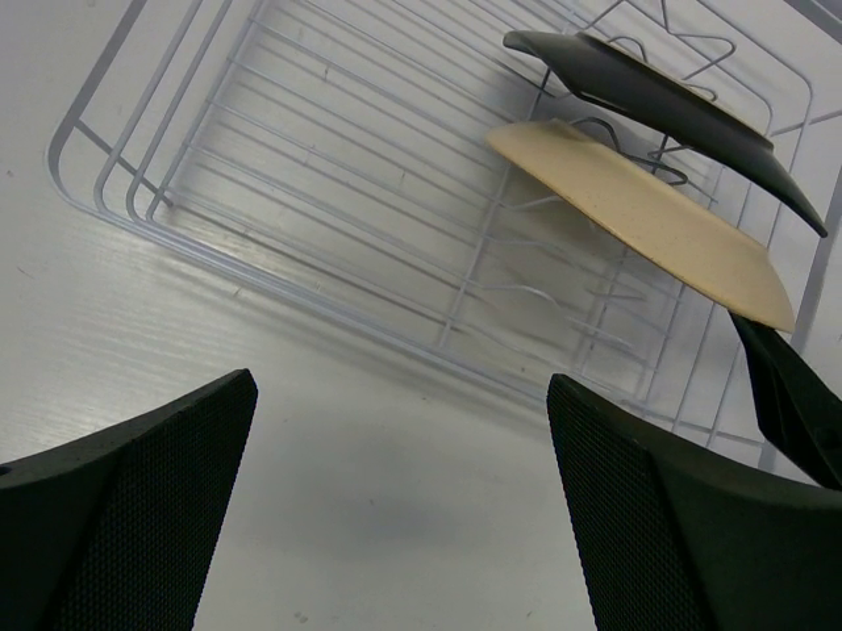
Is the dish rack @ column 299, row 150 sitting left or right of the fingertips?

Left.

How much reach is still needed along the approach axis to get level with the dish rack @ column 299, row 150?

215 mm.

